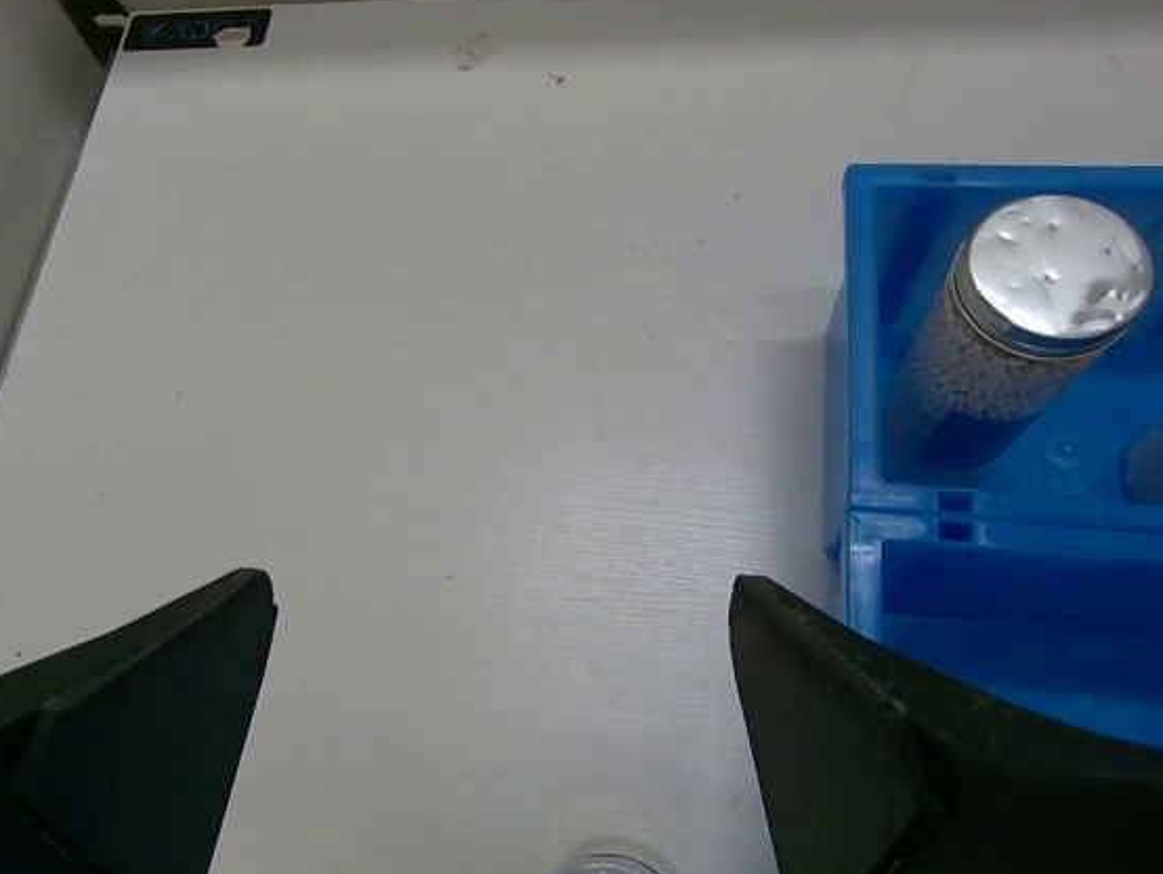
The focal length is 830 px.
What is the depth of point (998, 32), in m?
0.482
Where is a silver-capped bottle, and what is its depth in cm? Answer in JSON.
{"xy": [1048, 286], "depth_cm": 26.5}
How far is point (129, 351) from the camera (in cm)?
49.9
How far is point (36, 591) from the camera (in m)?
0.456
